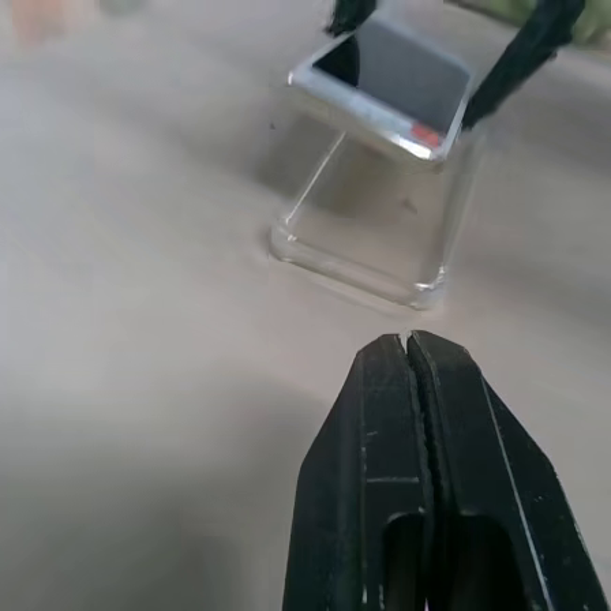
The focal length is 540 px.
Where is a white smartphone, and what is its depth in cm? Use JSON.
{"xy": [381, 85], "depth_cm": 18.7}
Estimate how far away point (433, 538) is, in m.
0.060
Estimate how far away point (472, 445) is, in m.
0.065
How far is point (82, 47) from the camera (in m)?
0.228
